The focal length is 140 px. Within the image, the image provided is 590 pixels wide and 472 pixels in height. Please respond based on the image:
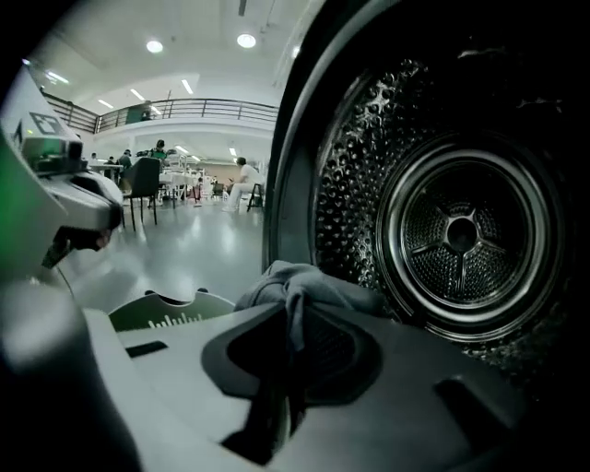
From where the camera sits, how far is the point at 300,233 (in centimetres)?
26.9

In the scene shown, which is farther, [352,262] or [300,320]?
[352,262]

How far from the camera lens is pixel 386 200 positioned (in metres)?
0.440

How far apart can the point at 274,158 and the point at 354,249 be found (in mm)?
378

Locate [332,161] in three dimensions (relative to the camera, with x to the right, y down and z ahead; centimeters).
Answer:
(9.9, -18.7, 33.2)

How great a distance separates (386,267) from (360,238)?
15.3 cm

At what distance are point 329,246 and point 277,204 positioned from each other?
23.8cm

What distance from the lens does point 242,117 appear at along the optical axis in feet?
12.610

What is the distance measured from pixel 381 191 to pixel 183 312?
68.6 cm

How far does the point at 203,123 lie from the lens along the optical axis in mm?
3374

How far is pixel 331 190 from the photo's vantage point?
0.381 metres

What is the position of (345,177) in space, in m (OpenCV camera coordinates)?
(0.147, -0.163, 0.373)

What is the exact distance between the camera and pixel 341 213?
41.8 centimetres

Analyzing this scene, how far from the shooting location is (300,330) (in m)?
0.096

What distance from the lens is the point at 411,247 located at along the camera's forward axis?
0.400 m

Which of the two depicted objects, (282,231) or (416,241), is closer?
(282,231)
